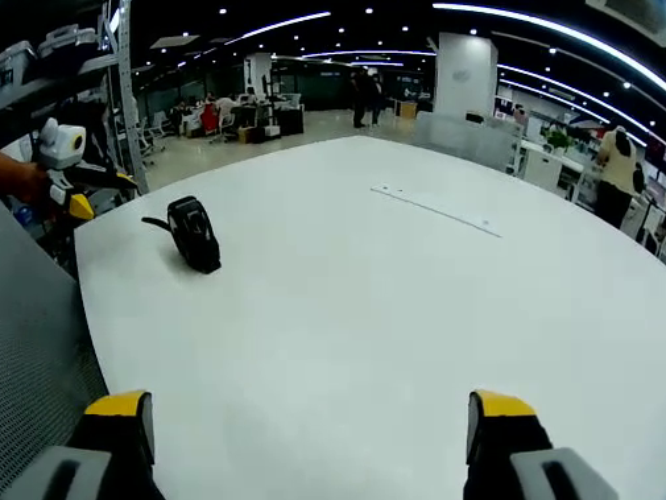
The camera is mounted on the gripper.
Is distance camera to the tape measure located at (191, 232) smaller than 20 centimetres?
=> nope
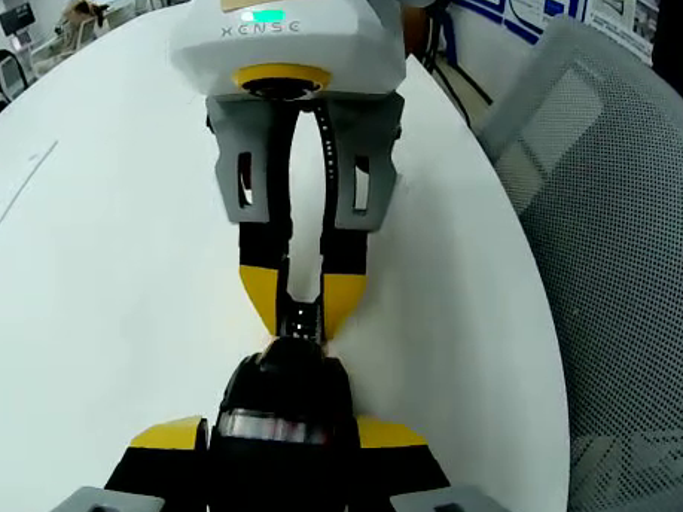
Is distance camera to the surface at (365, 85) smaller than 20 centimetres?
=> yep
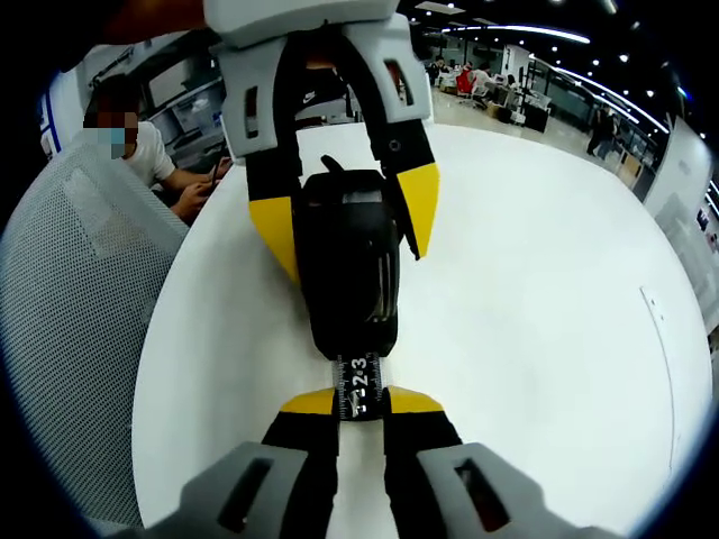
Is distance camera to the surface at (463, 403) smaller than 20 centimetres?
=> yep
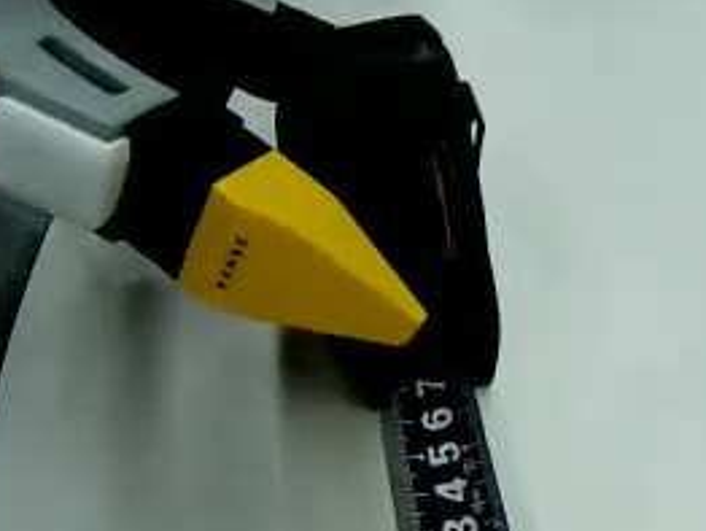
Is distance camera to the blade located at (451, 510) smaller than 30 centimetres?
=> yep
